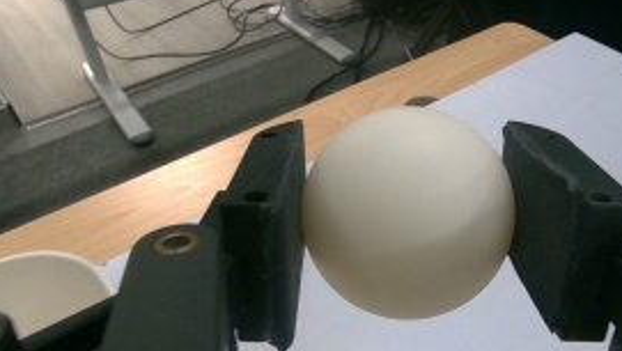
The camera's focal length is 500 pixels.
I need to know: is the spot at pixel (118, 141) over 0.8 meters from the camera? Yes
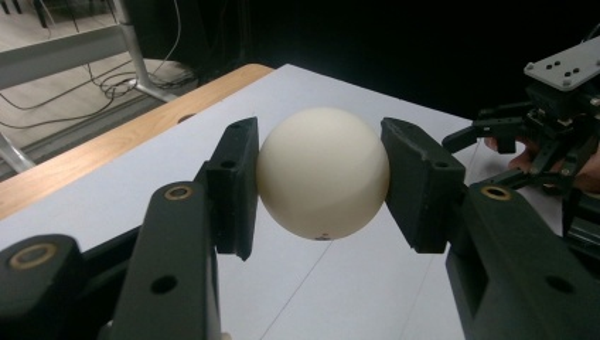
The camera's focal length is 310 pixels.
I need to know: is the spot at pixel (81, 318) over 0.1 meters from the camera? No
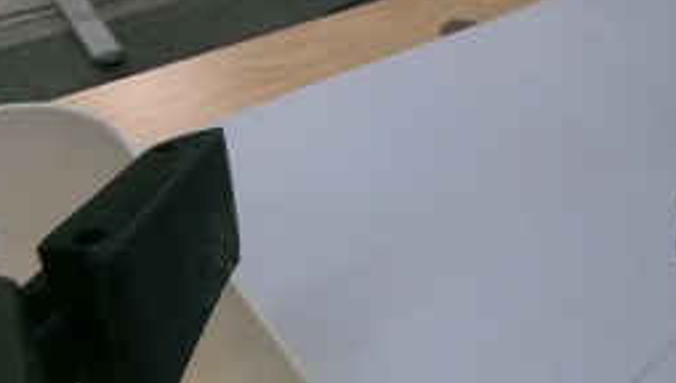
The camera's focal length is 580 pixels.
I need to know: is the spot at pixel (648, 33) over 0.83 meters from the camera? No
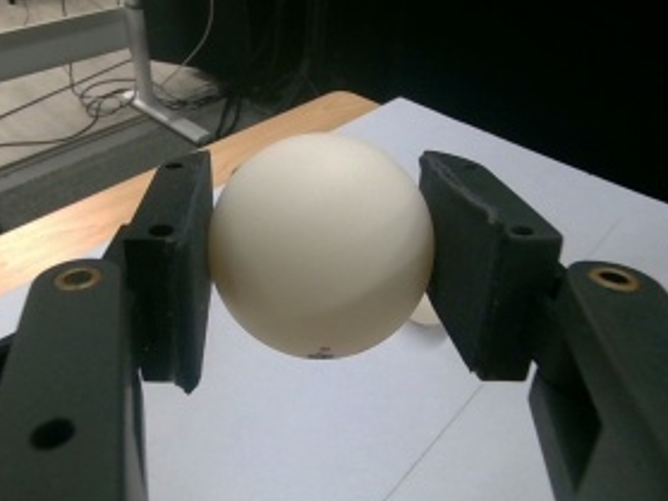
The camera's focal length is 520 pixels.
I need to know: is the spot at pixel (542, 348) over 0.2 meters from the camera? No
